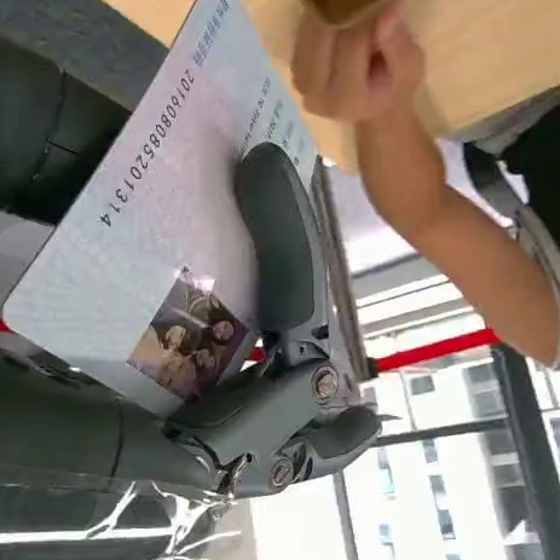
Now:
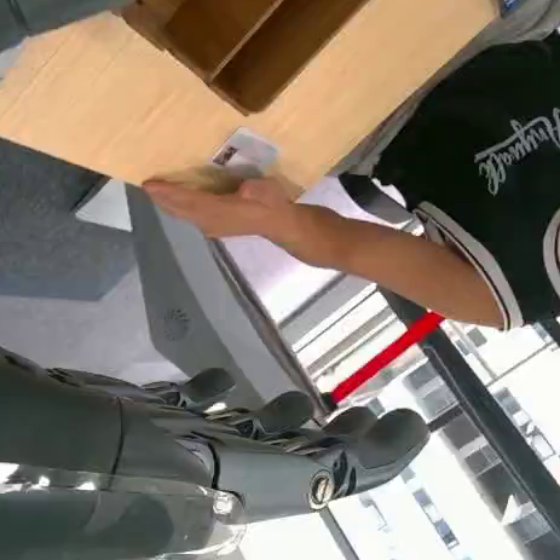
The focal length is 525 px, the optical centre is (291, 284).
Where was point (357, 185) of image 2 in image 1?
[479, 161]
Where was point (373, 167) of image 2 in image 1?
[504, 147]
